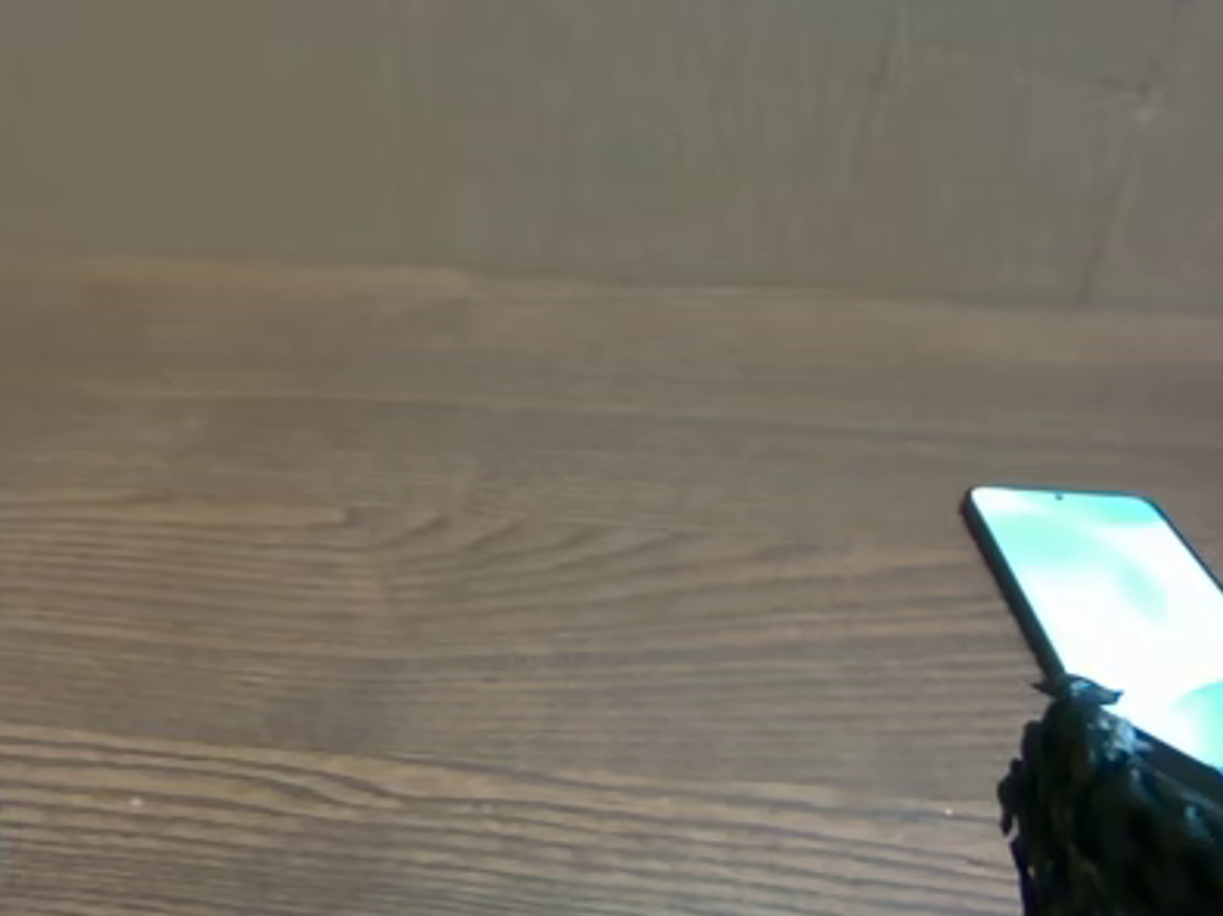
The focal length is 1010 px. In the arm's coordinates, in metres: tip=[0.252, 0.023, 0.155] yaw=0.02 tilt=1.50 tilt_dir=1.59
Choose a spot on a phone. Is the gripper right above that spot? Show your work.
Phone: at (1134, 622)
Spot straight below the gripper: below the picture
Error right in the picture ≈ 0.237 m
Error up in the picture ≈ 0.197 m
Picture right, in the arm's axes = (cos(yaw), sin(yaw)) = (cos(0.02), sin(0.02)) = (1.000, 0.020)
Picture up, in the arm's axes = (-sin(yaw), cos(yaw)) = (-0.020, 1.000)
Move = error right * picture right + error up * picture up = 0.237 * (1.000, 0.020) + 0.197 * (-0.020, 1.000) = (0.233, 0.202) m
Goal = tip + move = (0.252, 0.023) + (0.233, 0.202) = (0.485, 0.225) m
Length of the move = sqrt(0.233^2 + 0.202^2) = 0.308 m
Lined up (within 0.02 m)? 0.308 >= 0.02, so no
